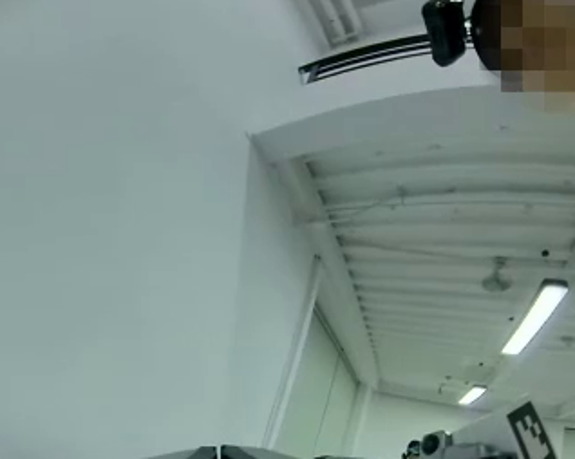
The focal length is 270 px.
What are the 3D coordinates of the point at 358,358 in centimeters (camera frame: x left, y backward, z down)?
(-112.5, -375.9, 183.0)

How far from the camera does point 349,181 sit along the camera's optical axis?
2033mm

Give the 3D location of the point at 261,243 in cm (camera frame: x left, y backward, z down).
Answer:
(14.6, -157.4, 7.4)

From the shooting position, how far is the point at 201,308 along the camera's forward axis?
1.08 m

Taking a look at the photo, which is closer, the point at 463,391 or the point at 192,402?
the point at 192,402

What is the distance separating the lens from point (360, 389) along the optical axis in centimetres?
439.3

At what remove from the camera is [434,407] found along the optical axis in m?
3.98

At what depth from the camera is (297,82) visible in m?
2.46

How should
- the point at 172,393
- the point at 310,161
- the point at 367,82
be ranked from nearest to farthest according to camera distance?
the point at 172,393 → the point at 367,82 → the point at 310,161

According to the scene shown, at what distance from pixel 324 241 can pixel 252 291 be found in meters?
0.99

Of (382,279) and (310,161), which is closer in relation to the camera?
(310,161)

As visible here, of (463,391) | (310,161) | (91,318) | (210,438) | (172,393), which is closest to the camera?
(91,318)

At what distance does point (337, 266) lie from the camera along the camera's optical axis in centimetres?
251.4

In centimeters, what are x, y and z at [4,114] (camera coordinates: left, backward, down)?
(70.8, -50.7, -37.9)

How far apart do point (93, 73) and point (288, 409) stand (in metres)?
2.68

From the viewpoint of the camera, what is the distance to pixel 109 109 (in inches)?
32.10

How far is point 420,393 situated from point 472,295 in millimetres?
2765

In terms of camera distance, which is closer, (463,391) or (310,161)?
(310,161)

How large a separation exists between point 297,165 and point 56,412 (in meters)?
1.80

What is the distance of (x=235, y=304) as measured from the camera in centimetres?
130.1

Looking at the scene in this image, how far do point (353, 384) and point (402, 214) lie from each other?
3.44 m

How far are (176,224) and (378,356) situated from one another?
403.0 centimetres

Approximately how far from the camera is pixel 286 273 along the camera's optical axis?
6.020ft
